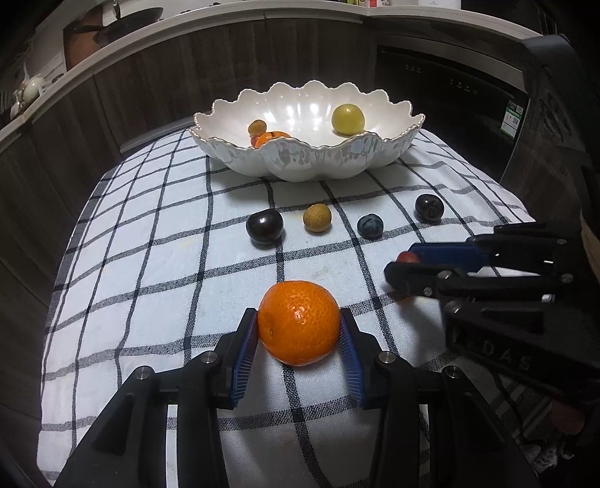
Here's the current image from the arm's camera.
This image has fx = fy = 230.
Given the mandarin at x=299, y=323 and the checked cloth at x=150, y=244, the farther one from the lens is the checked cloth.
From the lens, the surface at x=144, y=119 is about 22 inches away.
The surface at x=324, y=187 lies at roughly 9 inches from the camera.
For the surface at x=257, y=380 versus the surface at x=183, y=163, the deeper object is the surface at x=183, y=163.
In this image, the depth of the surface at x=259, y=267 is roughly 7 inches.
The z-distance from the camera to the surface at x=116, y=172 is 12 inches.
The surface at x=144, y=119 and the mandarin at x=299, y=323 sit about 34 inches from each other.
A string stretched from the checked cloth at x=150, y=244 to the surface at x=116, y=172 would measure 10 inches.
